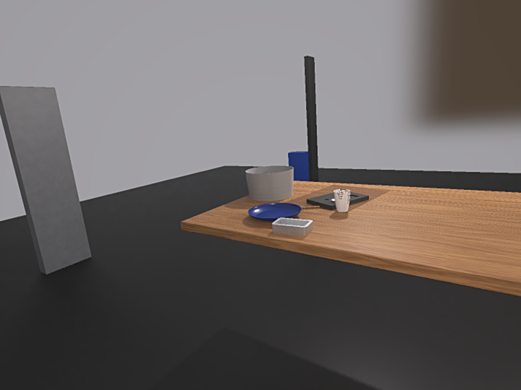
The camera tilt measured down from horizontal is 13 deg.
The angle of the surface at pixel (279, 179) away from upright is 3 deg.
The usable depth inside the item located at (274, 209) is 0.018 metres.
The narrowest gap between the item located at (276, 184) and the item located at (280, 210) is 0.113 metres.
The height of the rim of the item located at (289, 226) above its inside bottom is 0.016 metres.
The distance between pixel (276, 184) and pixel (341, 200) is 0.283 metres.
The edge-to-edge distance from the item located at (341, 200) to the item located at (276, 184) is 0.234 metres.
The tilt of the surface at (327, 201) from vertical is 87 deg.
